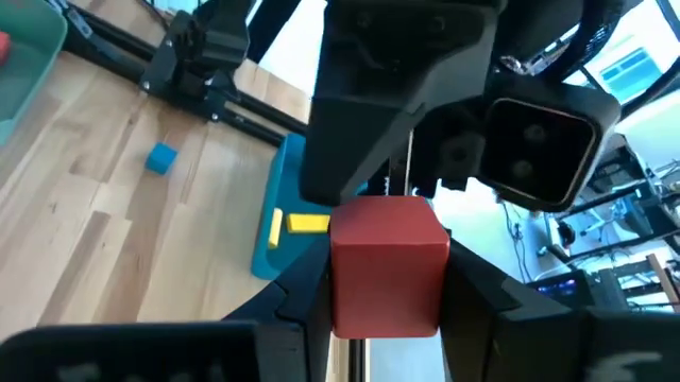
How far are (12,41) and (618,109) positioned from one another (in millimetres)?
653

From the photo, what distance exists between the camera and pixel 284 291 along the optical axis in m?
0.071

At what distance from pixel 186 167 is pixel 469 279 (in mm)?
538

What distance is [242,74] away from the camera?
689 millimetres

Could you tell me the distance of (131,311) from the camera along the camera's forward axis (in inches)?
16.12

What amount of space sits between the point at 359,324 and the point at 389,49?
88 millimetres

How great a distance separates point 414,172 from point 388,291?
0.318ft

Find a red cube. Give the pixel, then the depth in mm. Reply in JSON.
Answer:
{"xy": [388, 264], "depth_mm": 83}

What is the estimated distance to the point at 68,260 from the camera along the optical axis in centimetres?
39.3

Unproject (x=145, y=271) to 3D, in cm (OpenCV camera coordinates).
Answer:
(-25.7, 10.2, 43.7)

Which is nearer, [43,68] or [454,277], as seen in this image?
[454,277]

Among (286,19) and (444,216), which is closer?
(286,19)

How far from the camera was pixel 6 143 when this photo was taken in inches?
15.95

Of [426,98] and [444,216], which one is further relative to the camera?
[444,216]

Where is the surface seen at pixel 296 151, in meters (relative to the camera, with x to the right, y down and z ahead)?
(-0.092, -0.075, 0.642)

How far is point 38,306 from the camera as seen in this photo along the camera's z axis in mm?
362

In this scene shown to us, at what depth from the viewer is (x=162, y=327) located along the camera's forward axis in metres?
0.036

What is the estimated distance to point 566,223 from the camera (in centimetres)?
364.1
